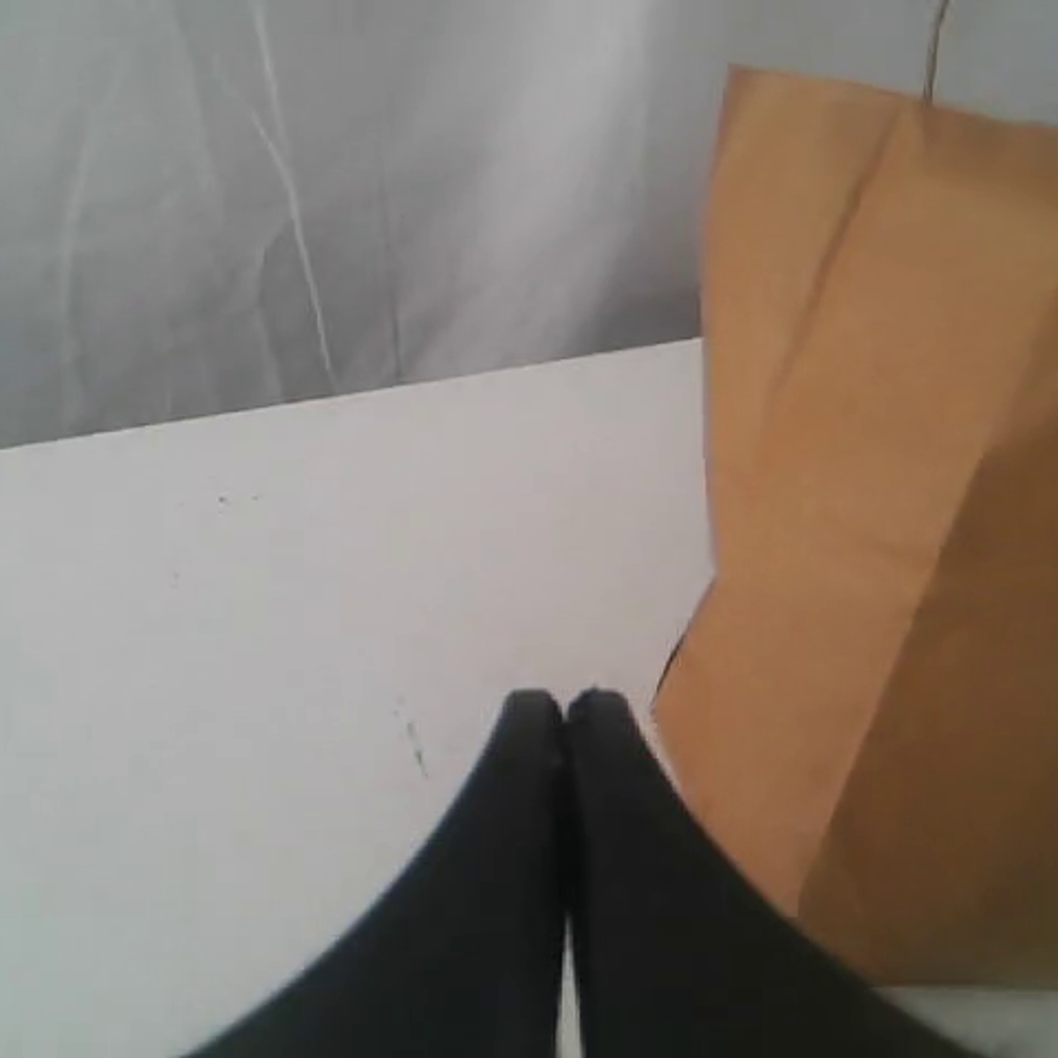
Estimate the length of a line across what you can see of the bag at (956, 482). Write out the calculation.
Real size ≈ 27.2 cm
Endpoints: (956, 111), (956, 981)
Apparent size = 981 - 111 = 870 px
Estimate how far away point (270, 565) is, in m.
0.54
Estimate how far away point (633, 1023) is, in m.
0.06
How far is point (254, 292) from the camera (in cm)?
71.4
